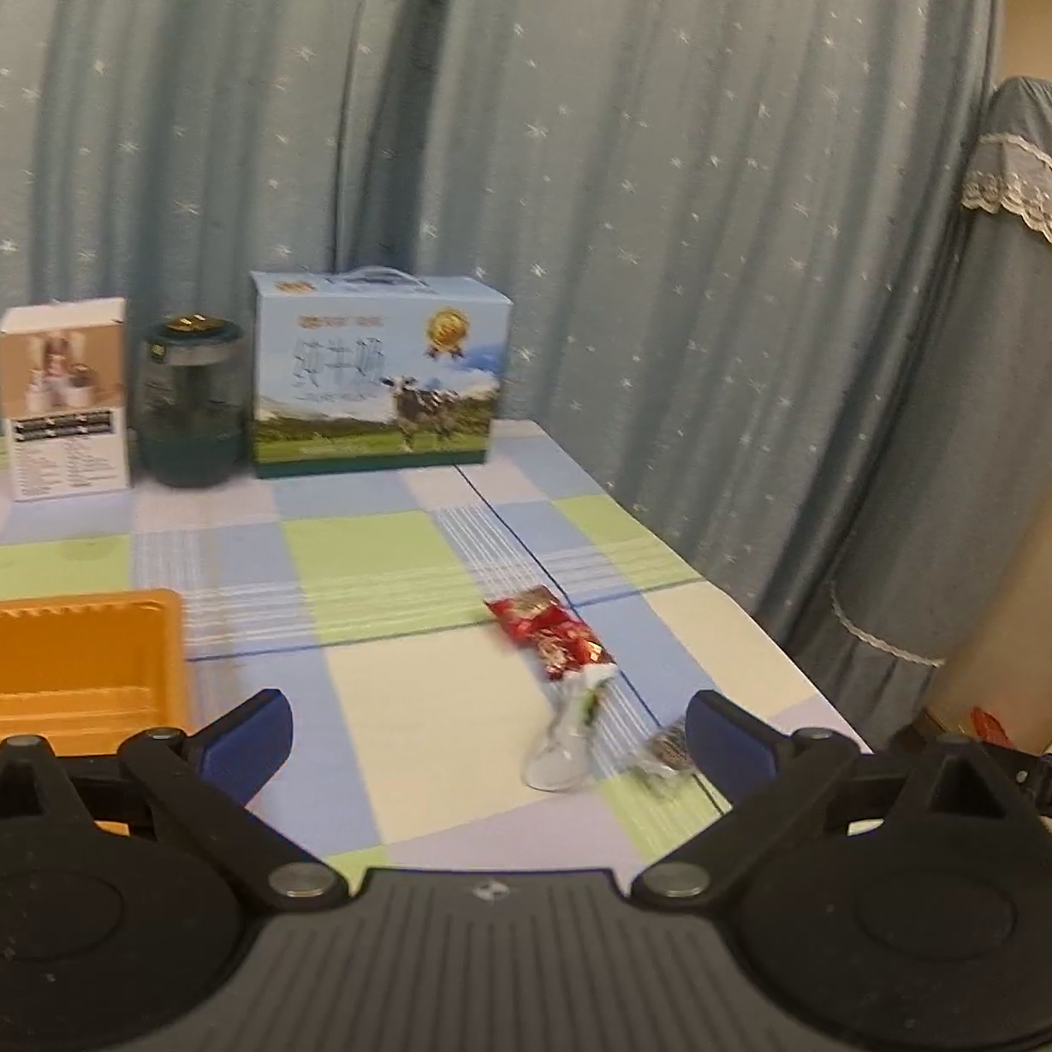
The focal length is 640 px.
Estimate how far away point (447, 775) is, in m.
0.39
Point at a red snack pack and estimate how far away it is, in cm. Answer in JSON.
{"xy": [528, 612], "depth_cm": 50.8}
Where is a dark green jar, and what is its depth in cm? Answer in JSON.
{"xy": [190, 419], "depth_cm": 57.4}
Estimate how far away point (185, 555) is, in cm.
52.3
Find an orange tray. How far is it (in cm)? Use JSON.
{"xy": [76, 670], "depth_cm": 36.6}
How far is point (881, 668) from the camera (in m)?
1.27
